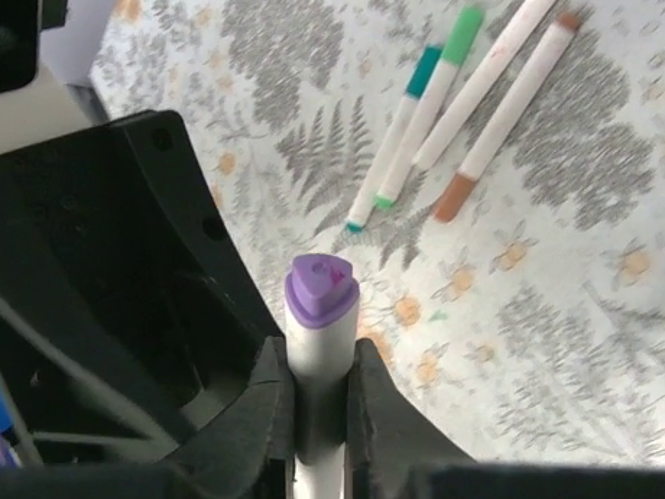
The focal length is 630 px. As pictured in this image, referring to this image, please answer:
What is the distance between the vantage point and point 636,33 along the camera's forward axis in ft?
0.955

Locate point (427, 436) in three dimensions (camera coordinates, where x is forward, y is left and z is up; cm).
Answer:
(8.6, -1.3, -2.6)

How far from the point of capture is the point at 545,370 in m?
0.316

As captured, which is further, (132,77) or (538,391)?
(132,77)

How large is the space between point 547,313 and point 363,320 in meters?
0.126

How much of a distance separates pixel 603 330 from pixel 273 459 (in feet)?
0.846

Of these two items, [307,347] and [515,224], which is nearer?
[307,347]

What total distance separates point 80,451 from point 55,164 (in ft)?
0.275

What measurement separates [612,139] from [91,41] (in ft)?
2.094

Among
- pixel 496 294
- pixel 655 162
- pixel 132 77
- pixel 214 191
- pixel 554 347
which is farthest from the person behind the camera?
pixel 132 77

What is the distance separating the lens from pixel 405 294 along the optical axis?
15.06 inches

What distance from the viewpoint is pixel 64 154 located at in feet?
0.608

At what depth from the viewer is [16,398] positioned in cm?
17.0

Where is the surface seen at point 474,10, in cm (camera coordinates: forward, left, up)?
(34.7, -7.8, 13.0)

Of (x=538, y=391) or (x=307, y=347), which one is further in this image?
(x=538, y=391)

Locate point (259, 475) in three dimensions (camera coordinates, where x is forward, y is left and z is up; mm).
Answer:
(69, 8, -25)

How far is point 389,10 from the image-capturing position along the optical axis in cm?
39.9

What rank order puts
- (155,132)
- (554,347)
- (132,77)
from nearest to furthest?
(155,132) < (554,347) < (132,77)

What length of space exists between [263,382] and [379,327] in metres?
0.292

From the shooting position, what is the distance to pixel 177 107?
0.582 metres

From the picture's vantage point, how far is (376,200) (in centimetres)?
38.9

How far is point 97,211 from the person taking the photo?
193 millimetres
